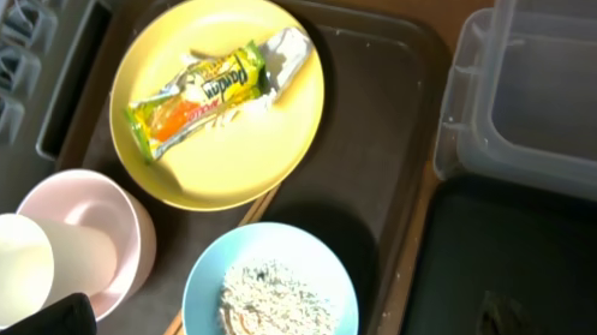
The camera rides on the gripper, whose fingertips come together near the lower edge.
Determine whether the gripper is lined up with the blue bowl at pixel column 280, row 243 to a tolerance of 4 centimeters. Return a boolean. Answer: false
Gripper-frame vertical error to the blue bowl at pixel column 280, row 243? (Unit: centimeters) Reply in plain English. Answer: The gripper's vertical error to the blue bowl at pixel column 280, row 243, expressed in its own frame, is 8.9 centimeters down.
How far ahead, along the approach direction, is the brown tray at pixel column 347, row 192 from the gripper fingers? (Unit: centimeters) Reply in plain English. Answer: Only counting the approach direction, the brown tray at pixel column 347, row 192 is forward of the fingertip plane by 20.3 centimeters.
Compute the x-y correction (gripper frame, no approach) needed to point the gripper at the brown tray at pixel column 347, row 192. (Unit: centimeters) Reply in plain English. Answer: The in-plane displacement from the gripper axis to the brown tray at pixel column 347, row 192 amounts to 5.3 centimeters to the right and 6.2 centimeters down.
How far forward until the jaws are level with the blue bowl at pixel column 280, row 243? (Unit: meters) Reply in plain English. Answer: The forward offset of the blue bowl at pixel column 280, row 243 from the gripper's fingertips along the approach axis is 0.172 meters.
